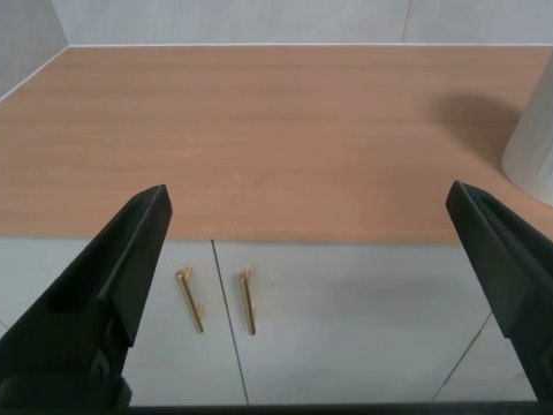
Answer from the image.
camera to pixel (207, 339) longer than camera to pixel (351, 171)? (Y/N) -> Y.
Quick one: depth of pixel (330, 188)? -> 48.3 centimeters.
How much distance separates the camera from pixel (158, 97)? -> 67.7 centimeters.
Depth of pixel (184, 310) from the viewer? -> 55.7 centimeters.
